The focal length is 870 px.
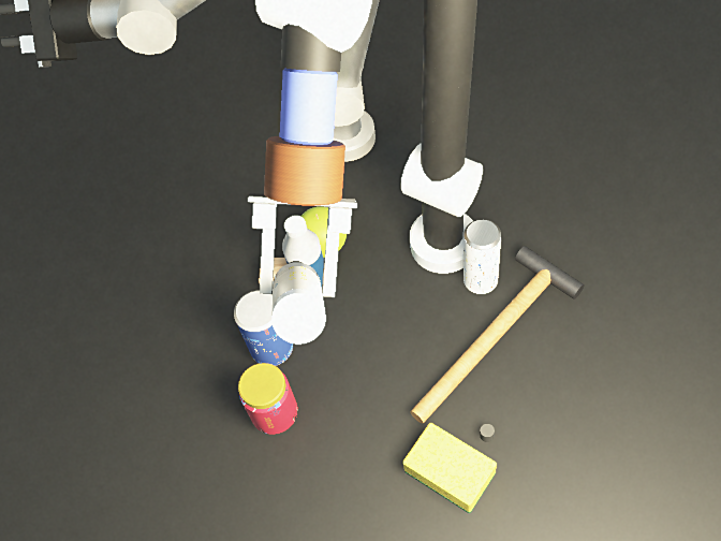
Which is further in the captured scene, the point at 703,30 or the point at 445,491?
the point at 703,30

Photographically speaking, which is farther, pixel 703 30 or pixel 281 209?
pixel 703 30

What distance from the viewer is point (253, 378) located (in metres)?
1.19

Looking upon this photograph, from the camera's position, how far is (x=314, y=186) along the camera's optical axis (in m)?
0.90

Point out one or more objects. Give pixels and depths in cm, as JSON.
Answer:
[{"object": "can", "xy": [261, 329], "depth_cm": 121.7}, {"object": "bottle", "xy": [297, 303], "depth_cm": 88.6}, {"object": "sponge", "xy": [450, 467], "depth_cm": 117.0}]

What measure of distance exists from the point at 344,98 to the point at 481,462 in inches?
23.67

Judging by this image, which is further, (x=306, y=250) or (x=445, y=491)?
(x=306, y=250)

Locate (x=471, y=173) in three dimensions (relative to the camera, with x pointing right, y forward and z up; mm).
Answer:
(154, 1211, 135)

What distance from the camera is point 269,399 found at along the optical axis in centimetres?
117.5

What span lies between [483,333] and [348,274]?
0.791ft

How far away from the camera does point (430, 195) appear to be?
4.026ft

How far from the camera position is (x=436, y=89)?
108.2 centimetres

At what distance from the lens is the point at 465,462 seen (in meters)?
1.17

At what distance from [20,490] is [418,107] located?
89.5 centimetres

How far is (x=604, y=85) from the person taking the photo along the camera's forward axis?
1.54 meters

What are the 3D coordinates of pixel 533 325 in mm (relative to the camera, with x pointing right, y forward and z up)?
(261, 1312, -83)

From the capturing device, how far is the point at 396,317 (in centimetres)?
134.2

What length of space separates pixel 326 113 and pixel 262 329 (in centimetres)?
41.3
